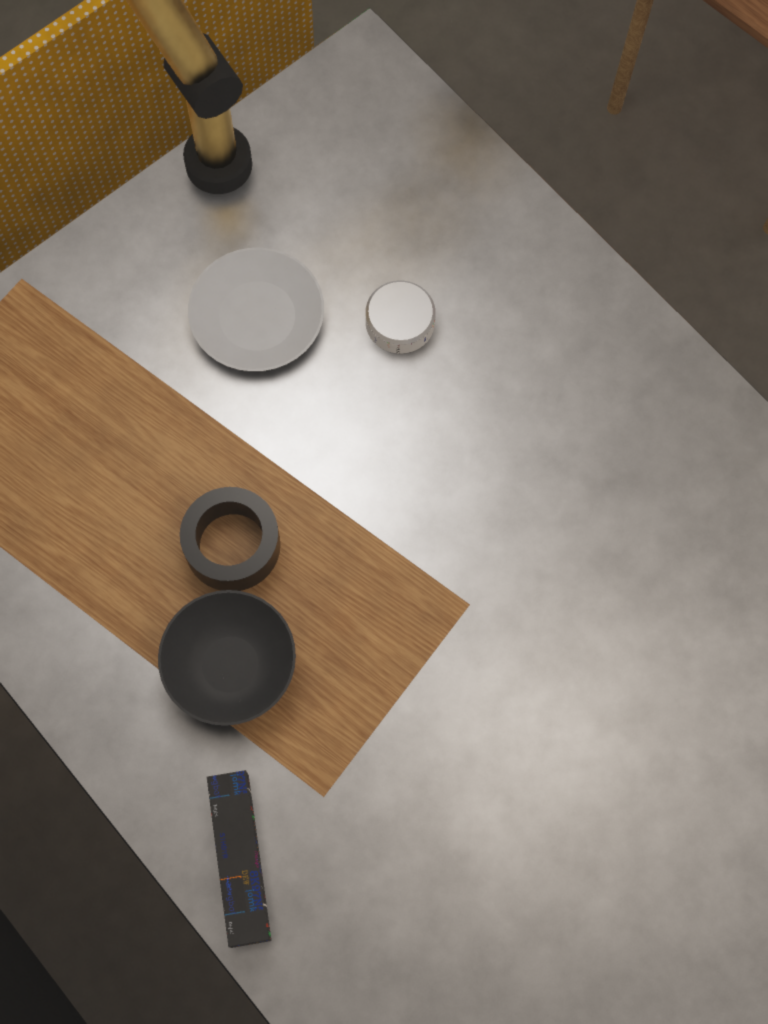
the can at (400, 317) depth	173 centimetres
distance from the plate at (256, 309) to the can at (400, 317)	18 centimetres
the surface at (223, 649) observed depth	163 centimetres
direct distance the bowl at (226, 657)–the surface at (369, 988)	39 centimetres
